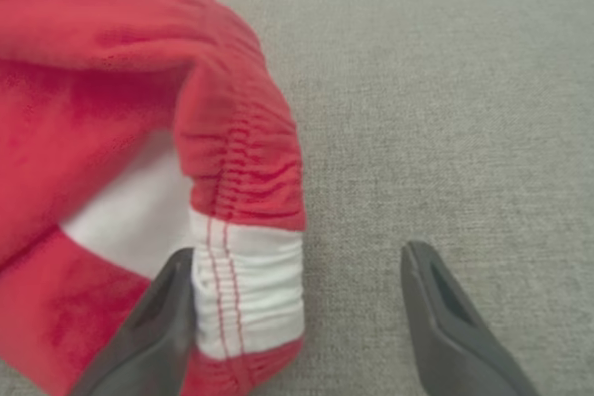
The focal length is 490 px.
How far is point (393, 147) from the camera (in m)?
0.157
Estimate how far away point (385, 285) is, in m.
0.126
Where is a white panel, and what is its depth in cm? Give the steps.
Location: (245, 286)
Edges: (246, 226), (250, 354)
Size in pixels = √((250 − 246)² + (354 − 226)²) = 128 px
Physical size ≈ 2.5 cm
Depth = focal length × physical size ÷ size in pixels = 490 × 2.5 ÷ 128 = 9.6 cm
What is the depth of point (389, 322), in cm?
11.9
